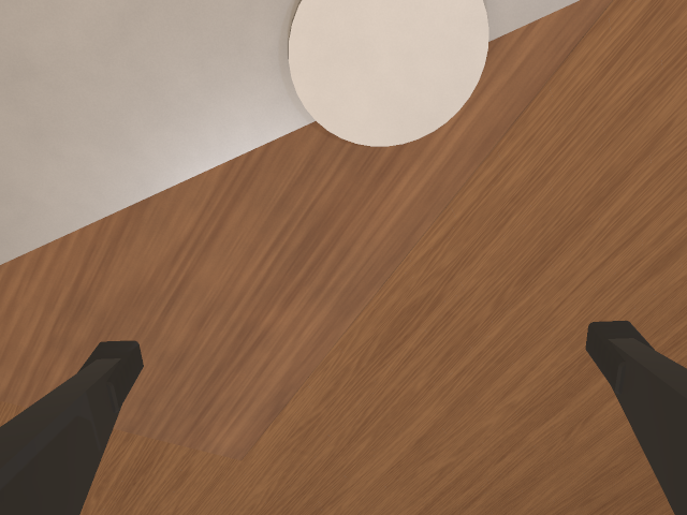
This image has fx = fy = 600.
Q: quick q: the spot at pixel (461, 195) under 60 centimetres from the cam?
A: no
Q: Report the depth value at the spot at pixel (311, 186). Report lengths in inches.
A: 12.5 inches
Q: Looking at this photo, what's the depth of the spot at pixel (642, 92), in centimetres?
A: 127.5 centimetres
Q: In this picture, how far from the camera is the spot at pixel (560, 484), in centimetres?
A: 219.2 centimetres
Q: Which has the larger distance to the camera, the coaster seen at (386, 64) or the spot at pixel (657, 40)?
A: the spot at pixel (657, 40)
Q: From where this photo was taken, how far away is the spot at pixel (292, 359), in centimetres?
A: 39.5 centimetres
